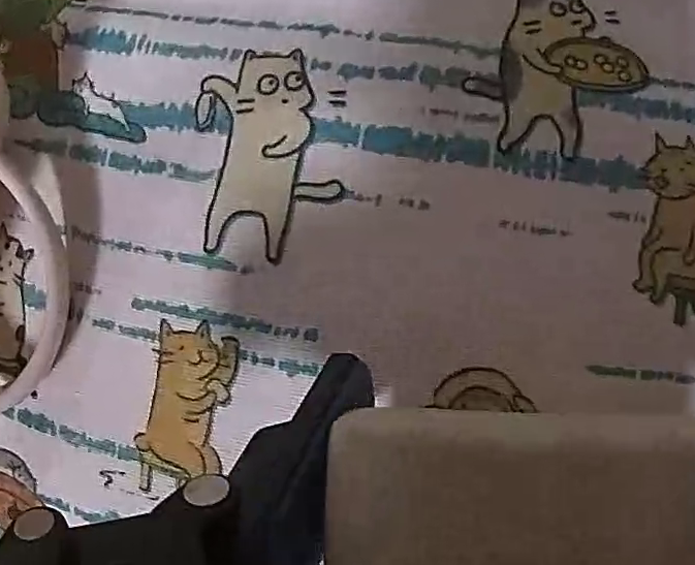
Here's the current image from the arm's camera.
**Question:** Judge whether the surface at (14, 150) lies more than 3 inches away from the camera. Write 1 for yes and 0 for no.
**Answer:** 1

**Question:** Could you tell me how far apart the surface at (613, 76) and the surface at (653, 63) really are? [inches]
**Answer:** ~0.5 inches.

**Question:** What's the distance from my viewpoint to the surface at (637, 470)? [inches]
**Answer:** ~3.1 inches.

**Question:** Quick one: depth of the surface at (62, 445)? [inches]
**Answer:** ~5.9 inches.

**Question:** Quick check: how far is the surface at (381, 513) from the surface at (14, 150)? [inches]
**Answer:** ~5.8 inches.

